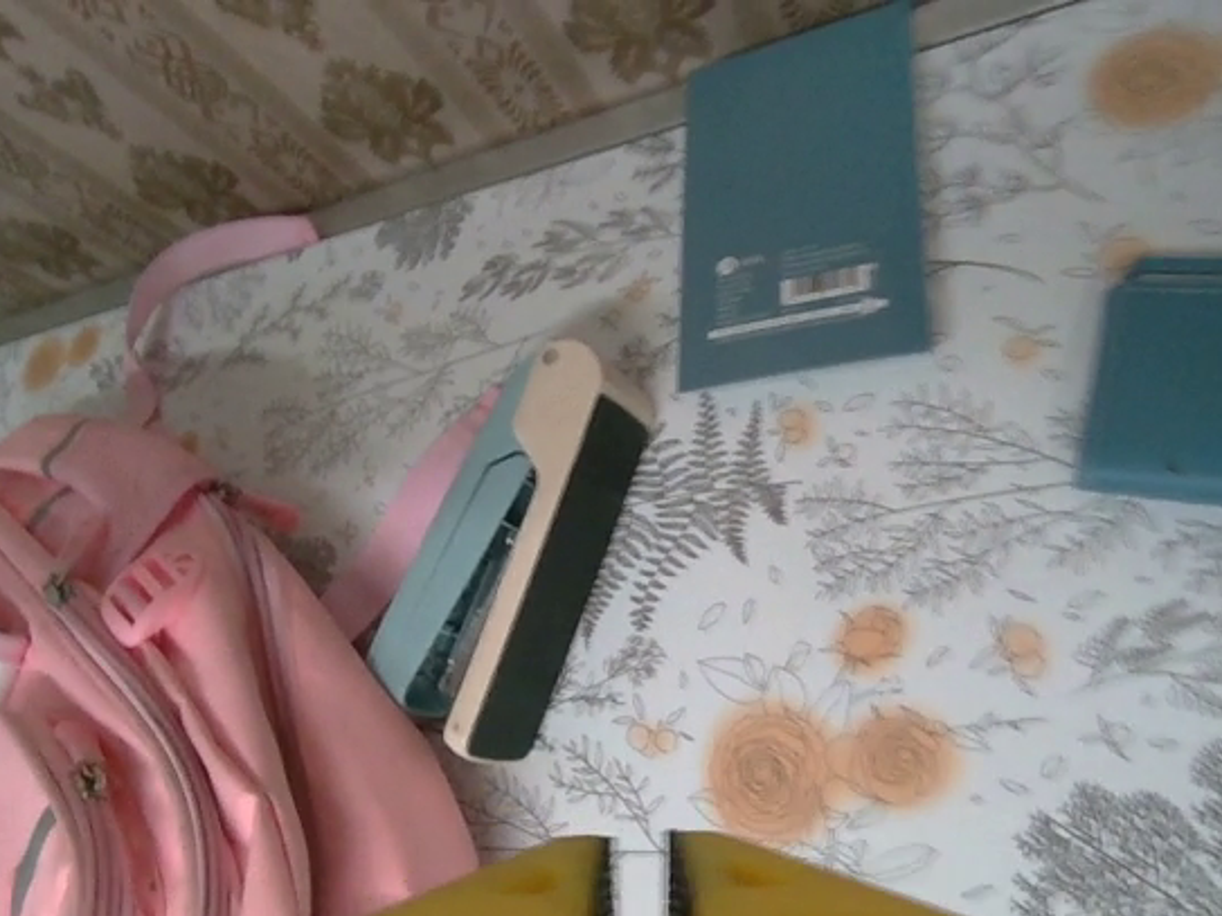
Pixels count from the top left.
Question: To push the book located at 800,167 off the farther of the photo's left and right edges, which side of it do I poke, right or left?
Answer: right

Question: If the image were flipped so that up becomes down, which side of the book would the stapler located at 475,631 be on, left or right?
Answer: left

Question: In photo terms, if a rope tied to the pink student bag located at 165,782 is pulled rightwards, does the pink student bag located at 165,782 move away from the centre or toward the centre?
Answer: toward the centre

